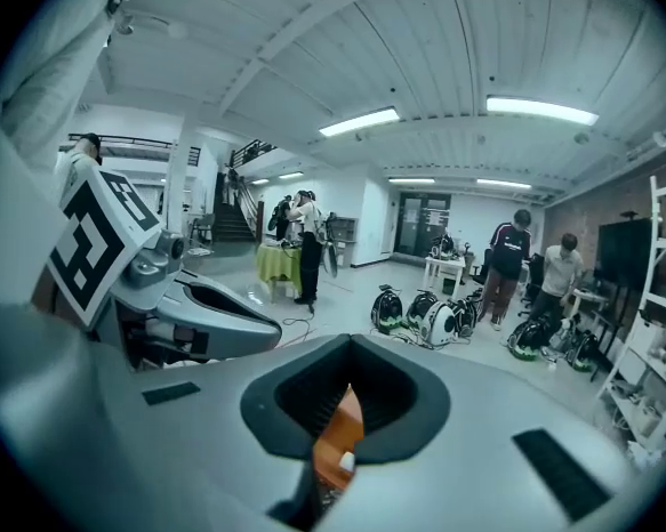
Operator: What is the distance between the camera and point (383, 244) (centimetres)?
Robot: About 535.3 centimetres from the camera.
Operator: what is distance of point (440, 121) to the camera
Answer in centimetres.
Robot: About 173.8 centimetres.
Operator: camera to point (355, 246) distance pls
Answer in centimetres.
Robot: It's roughly 457.0 centimetres from the lens.
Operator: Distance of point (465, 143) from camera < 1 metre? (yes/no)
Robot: no
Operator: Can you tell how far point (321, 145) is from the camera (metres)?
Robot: That's 3.334 metres.
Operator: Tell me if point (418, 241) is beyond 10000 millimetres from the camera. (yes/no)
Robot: no
